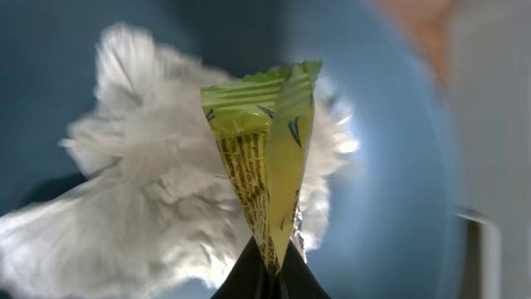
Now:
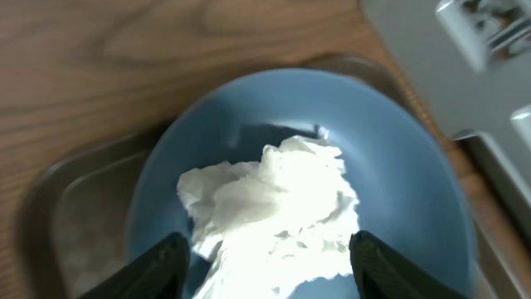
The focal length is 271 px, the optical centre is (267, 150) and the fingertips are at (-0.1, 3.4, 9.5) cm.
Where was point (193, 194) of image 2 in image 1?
[124, 72]
